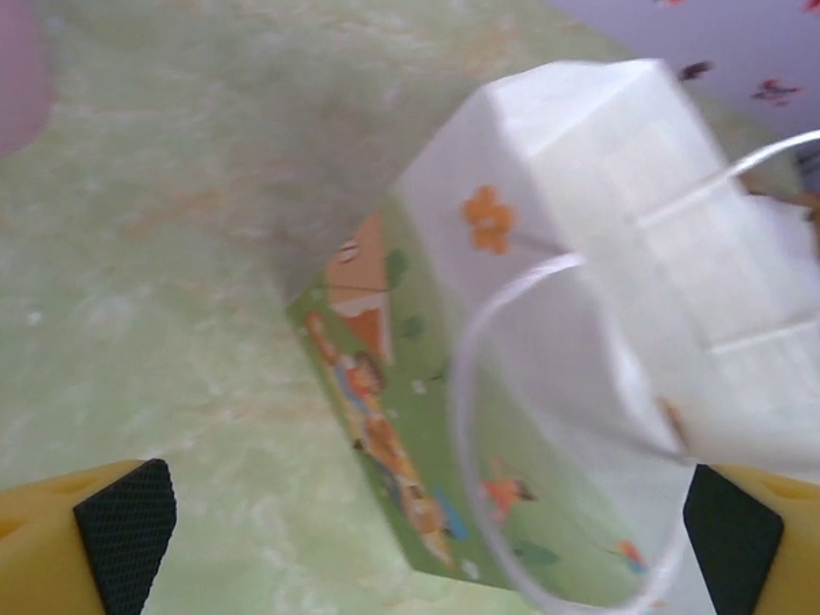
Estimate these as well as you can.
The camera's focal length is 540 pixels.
The bag @ (594,383) stays put while the pink cup is moved to it. Is that move closer to the camera or farther from the camera?
A. farther
B. closer
-> B
Taking the pink cup as the fixed target, in which direction, right or left, must the bag @ (594,383) travel within the frame?
A. left
B. right
-> A
The bag @ (594,383) won't move. To reach it, does the pink cup go up or down in the image?
A. up
B. down
-> B
